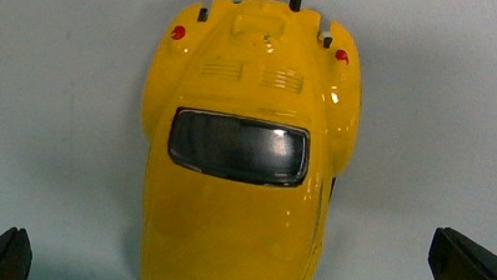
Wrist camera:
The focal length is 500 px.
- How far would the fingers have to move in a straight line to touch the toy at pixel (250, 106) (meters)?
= 0.028
